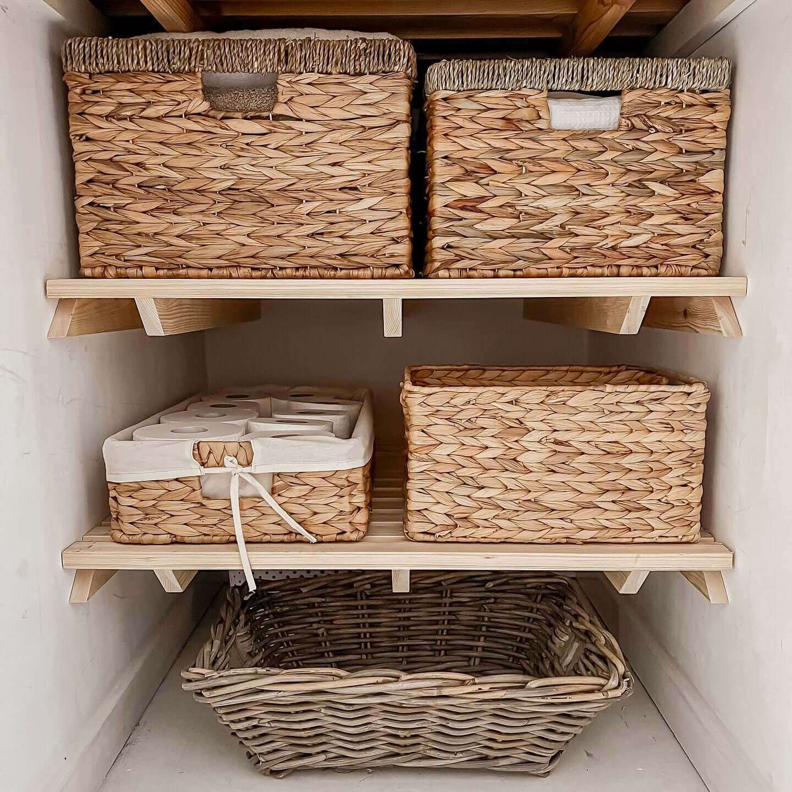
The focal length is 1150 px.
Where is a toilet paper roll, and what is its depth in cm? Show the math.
Position in the image: (189, 432)
Edge pixels: (132, 432), (244, 430)
Size in pixels = √((244 - 132)² + (432 - 430)²) = 112 px
Actual size ≈ 11.8 cm
Distance = focal length · actual size / size in pixels = 1150 · 11.8 / 112 = 121.2 cm
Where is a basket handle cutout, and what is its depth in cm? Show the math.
Position in the image: (240, 92)
Edge pixels: (202, 87), (277, 95)
Size in pixels = √((277 - 202)² + (95 - 87)²) = 75 px
Actual size ≈ 7.6 cm
Distance = focal length · actual size / size in pixels = 1150 · 7.6 / 75 = 116.5 cm
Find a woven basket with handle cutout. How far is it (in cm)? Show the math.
Position in the image: (241, 157)
Edge pixels: (75, 152), (408, 164)
Size in pixels = √((408 - 75)² + (164 - 152)²) = 333 px
Actual size ≈ 33.3 cm
Distance = focal length · actual size / size in pixels = 1150 · 33.3 / 333 = 115.0 cm
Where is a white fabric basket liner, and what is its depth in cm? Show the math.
Position in the image: (264, 451)
Edge pixels: (104, 460), (373, 441)
Size in pixels = √((373 - 104)² + (460 - 441)²) = 270 px
Actual size ≈ 27.4 cm
Distance = focal length · actual size / size in pixels = 1150 · 27.4 / 270 = 116.7 cm
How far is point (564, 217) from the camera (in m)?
1.15
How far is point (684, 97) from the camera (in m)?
1.14
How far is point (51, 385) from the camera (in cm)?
114.2
